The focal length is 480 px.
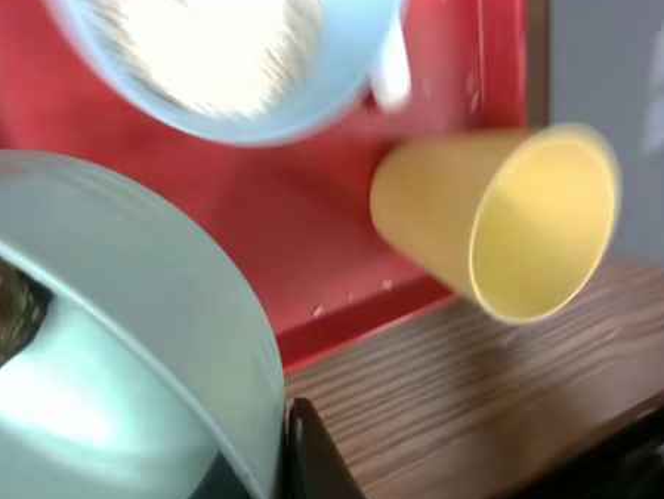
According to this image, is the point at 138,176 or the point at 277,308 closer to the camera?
the point at 138,176

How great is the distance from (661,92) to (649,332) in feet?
0.811

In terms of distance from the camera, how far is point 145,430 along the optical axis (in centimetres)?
10.9

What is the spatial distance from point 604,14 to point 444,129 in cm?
9.5

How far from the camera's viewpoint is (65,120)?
0.564 ft

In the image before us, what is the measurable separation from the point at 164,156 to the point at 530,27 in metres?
0.208

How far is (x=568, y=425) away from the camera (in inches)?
15.94

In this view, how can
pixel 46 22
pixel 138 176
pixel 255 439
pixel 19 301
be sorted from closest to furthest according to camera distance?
pixel 255 439 → pixel 19 301 → pixel 46 22 → pixel 138 176

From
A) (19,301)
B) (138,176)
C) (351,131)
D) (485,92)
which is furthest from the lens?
(485,92)

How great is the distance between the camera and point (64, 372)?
0.344 ft

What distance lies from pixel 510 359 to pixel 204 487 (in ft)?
1.050

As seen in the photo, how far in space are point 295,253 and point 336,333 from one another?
0.047m

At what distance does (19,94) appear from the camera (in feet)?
0.533

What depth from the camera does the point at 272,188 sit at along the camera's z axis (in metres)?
0.222

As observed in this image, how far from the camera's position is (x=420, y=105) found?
247mm

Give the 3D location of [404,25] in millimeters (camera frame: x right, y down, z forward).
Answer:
(33, -105, 229)

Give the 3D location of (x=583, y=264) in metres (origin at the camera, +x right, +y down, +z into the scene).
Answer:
(0.104, 0.006, 0.211)

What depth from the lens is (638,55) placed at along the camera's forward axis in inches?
9.77

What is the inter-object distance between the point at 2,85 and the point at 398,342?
0.233 meters

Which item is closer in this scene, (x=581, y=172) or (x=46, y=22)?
(x=46, y=22)

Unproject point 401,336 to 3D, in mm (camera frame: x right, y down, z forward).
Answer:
(40, 52, 289)

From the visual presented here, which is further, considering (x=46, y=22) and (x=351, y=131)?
(x=351, y=131)

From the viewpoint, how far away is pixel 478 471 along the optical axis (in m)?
0.365
